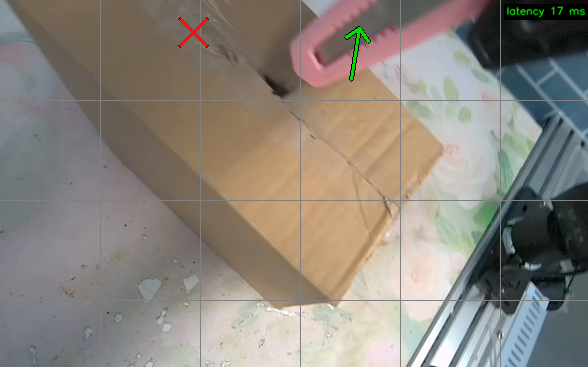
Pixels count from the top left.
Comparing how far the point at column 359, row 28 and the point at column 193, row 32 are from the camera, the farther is the point at column 193, row 32.
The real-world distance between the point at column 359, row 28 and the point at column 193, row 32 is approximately 0.10 m.
